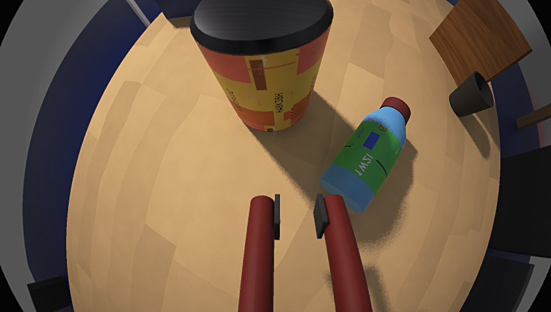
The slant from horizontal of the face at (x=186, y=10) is 90°.
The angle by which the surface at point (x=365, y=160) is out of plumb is 73°.
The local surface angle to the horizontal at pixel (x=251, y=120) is 90°.
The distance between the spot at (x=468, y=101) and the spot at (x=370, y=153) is 19cm.
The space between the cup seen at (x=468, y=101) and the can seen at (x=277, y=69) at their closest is 21cm.
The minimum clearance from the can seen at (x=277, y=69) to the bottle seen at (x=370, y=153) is 4cm.
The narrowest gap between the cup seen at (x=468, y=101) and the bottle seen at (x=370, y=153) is 12cm.
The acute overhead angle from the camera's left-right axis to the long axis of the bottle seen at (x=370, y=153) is 50°.
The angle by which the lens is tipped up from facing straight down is 10°.
